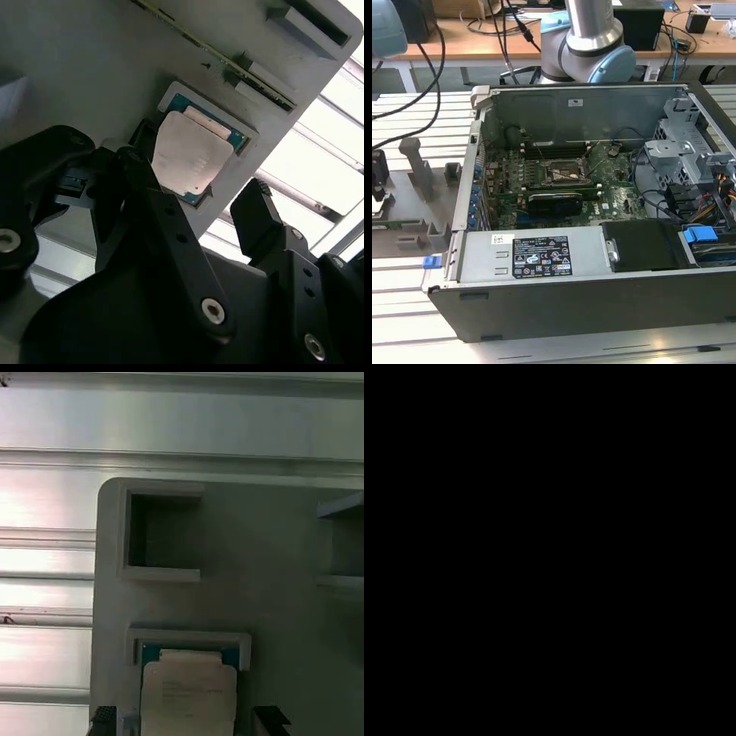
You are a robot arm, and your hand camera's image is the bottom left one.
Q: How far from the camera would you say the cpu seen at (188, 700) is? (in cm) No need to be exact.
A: 17
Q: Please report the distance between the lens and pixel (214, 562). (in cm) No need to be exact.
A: 19
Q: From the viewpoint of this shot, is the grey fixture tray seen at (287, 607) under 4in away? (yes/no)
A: no
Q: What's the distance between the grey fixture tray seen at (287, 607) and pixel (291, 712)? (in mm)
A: 53
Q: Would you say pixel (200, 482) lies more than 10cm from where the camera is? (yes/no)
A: yes
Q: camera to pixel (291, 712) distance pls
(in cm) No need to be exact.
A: 19
